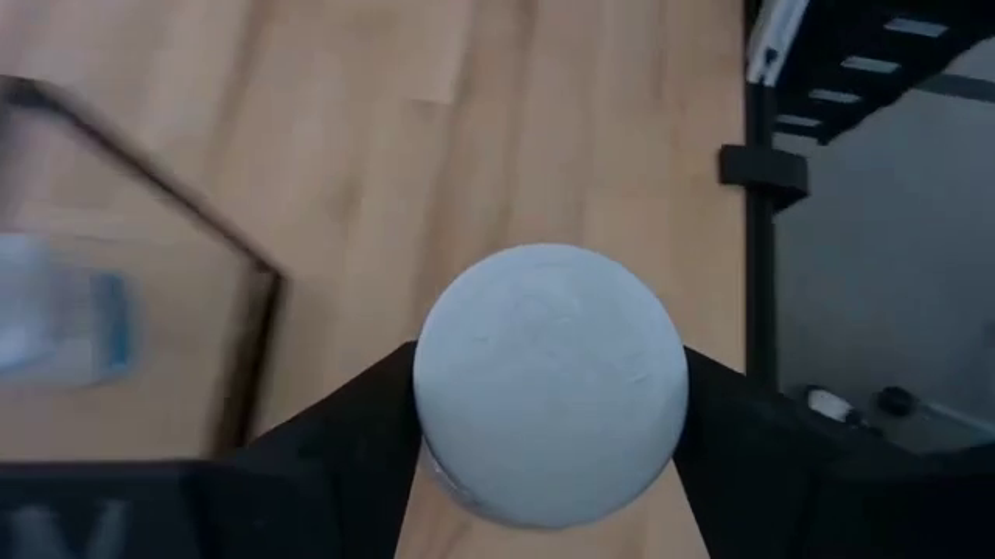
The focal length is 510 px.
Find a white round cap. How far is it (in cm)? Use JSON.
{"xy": [551, 365], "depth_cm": 9.2}
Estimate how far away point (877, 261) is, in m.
1.254
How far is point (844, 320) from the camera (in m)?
1.202
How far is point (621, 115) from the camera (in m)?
0.333
